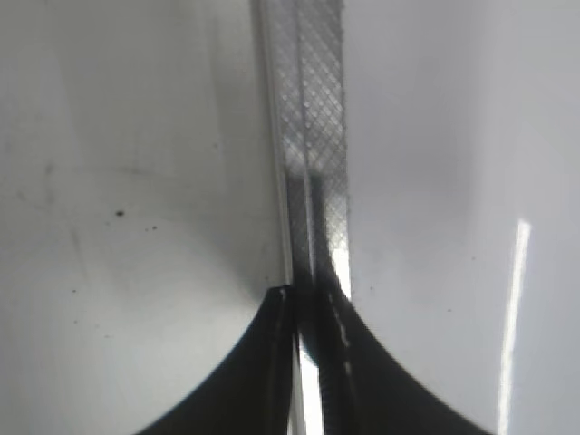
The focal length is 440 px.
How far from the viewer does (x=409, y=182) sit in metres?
0.112

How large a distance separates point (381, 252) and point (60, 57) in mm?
90

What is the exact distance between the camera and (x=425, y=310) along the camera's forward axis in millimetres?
125

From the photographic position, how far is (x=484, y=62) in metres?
0.108

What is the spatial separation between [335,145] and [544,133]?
5.5cm

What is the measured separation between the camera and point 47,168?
0.107m

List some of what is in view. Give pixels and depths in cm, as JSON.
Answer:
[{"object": "silver frame strip", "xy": [313, 137], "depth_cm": 10.5}]

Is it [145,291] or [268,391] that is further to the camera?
[145,291]

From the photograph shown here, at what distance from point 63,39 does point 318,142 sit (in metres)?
0.061

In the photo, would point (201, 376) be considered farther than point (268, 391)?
Yes

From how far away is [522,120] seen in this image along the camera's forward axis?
0.113 metres

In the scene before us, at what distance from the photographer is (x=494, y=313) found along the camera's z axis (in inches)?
5.09

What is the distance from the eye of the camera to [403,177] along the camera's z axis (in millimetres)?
112

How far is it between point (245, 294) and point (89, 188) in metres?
0.047

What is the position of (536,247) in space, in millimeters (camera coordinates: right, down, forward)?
(68, 13, 125)

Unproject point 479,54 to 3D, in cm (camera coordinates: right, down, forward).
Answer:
(4.5, -3.5, 10.8)

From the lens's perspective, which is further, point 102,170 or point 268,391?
point 102,170

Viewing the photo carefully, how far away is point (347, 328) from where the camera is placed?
0.093 metres
